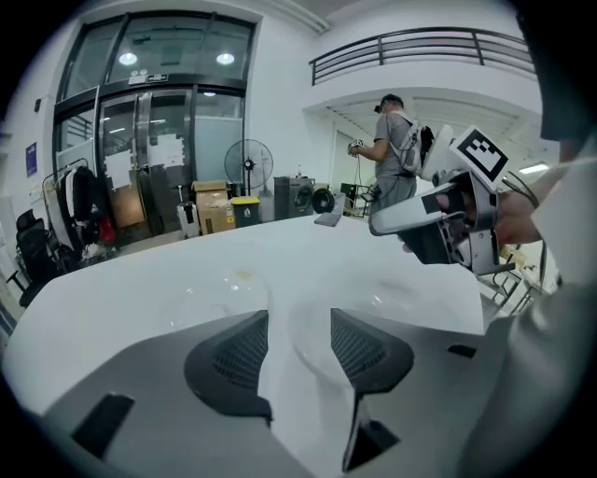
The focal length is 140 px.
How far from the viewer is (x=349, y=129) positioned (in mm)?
3261

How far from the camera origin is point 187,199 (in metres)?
2.008

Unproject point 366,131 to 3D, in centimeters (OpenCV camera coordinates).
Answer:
(217.4, -348.8, 353.5)

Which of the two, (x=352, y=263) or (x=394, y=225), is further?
(x=352, y=263)

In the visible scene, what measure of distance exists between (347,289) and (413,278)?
159 mm

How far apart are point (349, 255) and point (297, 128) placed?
3.153 m

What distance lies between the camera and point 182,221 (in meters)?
1.527

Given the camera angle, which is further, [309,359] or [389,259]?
[389,259]

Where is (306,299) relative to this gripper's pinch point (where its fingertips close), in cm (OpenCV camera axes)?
(0.5, 3.1, 8.5)

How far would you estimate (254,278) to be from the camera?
0.742 ft

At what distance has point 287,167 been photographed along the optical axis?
2.662 meters

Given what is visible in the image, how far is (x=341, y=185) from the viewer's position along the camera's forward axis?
3.963m

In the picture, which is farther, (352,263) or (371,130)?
(371,130)

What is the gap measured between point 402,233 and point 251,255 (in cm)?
27.2

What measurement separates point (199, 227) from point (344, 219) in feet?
6.403

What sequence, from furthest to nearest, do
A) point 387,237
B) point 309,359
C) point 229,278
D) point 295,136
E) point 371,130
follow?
1. point 371,130
2. point 295,136
3. point 387,237
4. point 229,278
5. point 309,359

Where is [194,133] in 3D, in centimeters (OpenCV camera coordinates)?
(-167.1, -176.2, 164.8)

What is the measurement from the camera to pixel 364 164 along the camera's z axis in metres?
4.225

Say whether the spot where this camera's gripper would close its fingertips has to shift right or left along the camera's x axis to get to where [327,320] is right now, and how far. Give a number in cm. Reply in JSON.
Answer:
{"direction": "right", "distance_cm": 3.1}

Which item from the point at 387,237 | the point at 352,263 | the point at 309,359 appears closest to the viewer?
the point at 309,359

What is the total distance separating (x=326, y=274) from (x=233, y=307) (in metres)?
0.161

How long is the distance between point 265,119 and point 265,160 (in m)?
0.746

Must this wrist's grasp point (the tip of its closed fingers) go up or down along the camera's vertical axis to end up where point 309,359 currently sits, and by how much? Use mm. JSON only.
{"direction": "down", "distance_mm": 68}

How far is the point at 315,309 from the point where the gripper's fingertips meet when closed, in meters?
0.082

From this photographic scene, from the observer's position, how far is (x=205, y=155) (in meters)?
1.954

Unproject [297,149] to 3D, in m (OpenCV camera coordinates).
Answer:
(-0.006, -1.902, 2.632)

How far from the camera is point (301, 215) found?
2569 millimetres
